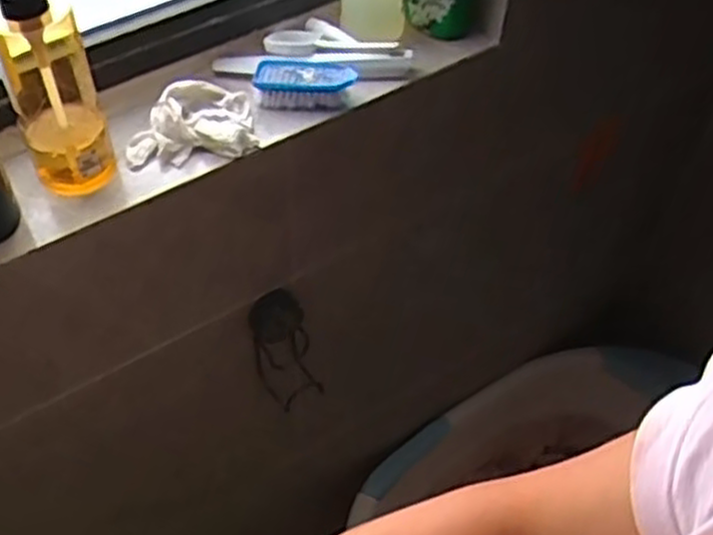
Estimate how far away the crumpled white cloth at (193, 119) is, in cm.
71.3
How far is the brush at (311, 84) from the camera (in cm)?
73.8
